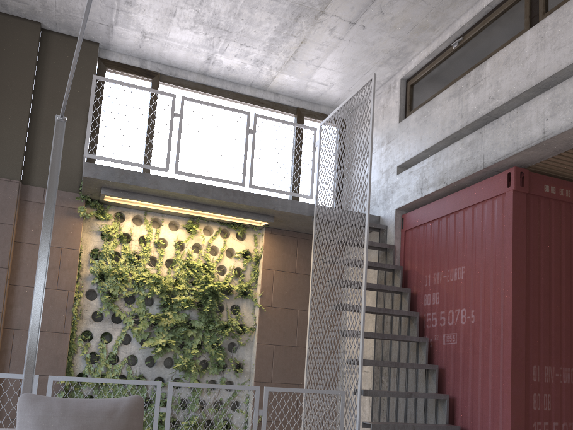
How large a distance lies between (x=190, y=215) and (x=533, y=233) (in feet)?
13.5

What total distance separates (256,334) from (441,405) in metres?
2.69

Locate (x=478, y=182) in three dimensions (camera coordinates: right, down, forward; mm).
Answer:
(2016, -333, 5915)

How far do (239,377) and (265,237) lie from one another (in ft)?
6.27

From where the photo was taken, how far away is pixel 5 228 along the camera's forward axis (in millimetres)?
6326

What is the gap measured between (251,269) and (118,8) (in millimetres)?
3474

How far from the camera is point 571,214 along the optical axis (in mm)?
5494

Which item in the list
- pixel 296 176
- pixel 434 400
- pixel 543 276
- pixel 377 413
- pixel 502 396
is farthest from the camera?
pixel 296 176

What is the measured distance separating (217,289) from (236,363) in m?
1.01

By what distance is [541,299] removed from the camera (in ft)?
16.8

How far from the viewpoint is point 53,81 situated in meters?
7.08

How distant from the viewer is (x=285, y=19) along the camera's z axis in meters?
6.69

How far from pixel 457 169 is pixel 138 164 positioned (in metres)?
3.47

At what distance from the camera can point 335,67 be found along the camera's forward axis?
24.9 feet

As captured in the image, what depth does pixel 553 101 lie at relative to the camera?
486cm

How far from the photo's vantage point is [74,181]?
6866 millimetres

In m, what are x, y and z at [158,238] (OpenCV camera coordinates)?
(-1.65, 0.31, 7.18)

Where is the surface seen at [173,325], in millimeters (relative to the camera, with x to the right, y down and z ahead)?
(-1438, 1385, 6880)

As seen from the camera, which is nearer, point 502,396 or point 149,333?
point 502,396

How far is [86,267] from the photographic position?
6777 millimetres

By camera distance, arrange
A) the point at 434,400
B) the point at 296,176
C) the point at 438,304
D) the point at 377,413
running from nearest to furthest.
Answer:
the point at 434,400 → the point at 438,304 → the point at 377,413 → the point at 296,176

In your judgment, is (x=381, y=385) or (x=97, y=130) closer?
(x=381, y=385)

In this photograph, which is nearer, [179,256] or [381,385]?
[381,385]
